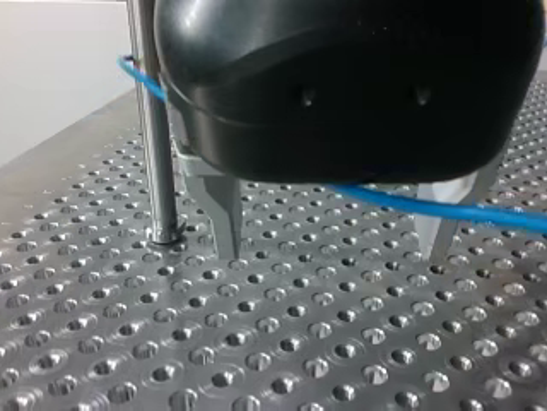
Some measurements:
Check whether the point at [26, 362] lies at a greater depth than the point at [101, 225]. no
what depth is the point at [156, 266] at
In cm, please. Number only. 23.4
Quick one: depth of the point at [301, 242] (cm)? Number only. 25.3
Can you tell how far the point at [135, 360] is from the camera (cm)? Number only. 18.0
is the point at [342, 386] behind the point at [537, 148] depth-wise no
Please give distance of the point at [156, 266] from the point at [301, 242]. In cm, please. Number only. 7.0
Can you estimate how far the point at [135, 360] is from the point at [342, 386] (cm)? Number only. 7.1
